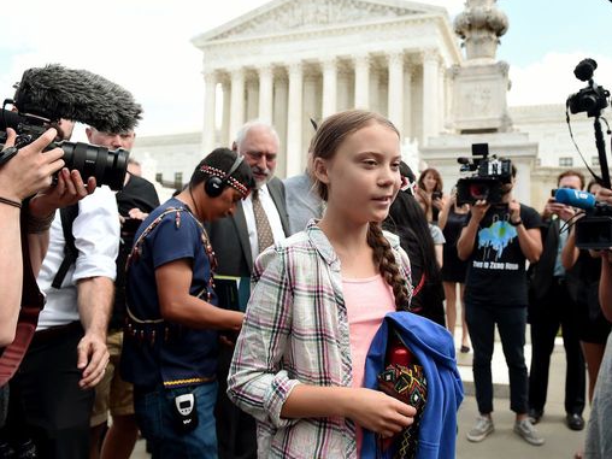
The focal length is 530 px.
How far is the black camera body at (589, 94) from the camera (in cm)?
267.6
